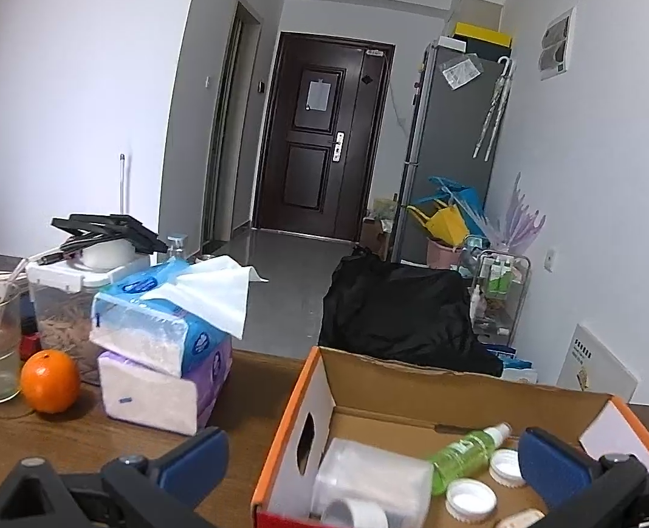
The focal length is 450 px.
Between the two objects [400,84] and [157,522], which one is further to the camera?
[400,84]

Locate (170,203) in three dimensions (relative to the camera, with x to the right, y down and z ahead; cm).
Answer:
(-98.8, -40.2, 279.1)

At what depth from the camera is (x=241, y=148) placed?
410.5cm

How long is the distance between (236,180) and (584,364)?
3379 millimetres

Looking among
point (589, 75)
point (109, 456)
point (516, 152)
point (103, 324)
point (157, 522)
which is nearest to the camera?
point (157, 522)

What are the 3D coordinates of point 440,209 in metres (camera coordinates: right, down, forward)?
(0.685, -0.333, 2.642)

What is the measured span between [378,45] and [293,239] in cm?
218.8

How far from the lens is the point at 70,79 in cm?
242.5

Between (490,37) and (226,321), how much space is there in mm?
3093

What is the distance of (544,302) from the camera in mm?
1717

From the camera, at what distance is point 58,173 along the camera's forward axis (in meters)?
2.575

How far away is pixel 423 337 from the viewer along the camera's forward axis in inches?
58.60

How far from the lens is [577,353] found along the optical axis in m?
1.327

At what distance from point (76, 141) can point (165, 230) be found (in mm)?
857

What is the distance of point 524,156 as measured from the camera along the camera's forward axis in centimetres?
225.7

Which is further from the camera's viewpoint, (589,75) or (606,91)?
(589,75)

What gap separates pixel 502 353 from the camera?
6.165 ft

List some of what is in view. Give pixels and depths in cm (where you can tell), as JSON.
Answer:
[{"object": "black chair", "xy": [397, 310], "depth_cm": 150.8}, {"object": "green spray bottle", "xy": [467, 450], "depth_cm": 35.7}, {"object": "open cardboard box", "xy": [290, 450], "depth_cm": 29.7}, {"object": "clear plastic container", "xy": [372, 486]}]
